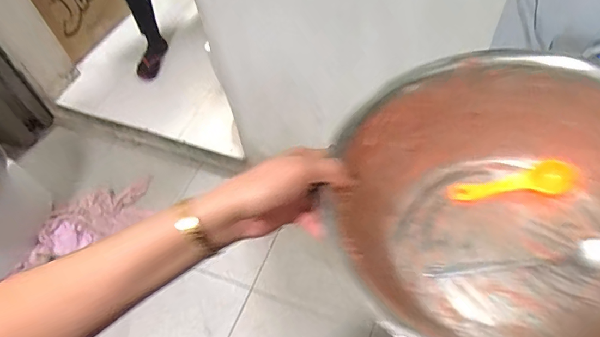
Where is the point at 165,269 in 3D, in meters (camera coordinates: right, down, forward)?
(-0.099, 0.075, 0.327)

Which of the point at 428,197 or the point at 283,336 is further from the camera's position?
the point at 283,336

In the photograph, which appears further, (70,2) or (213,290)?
(70,2)

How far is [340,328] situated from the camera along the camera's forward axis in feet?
4.222

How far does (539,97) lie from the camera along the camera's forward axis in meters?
0.403

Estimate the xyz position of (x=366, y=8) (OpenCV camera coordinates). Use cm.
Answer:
(16.2, -38.8, 103.1)

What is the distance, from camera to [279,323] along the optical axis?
1327mm

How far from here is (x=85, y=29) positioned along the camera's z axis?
5.942 ft

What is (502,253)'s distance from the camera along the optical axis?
1.281 feet

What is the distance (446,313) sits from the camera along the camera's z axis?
376 millimetres

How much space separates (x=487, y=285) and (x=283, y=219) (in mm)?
195

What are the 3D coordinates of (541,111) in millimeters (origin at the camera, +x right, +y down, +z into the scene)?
(239, -56, 409)

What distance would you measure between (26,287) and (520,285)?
1.267ft

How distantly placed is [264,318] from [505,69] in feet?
3.725

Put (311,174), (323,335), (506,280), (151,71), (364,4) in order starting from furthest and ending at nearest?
(151,71)
(323,335)
(364,4)
(506,280)
(311,174)

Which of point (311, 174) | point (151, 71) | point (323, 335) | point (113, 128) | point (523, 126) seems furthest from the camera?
point (151, 71)

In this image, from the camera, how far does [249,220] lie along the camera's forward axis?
334 mm

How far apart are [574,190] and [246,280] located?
1124 mm

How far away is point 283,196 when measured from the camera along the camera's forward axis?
33.4 cm

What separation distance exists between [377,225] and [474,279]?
108 millimetres

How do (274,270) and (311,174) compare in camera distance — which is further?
(274,270)

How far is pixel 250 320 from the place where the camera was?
133.2 cm

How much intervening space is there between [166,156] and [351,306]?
0.979 m
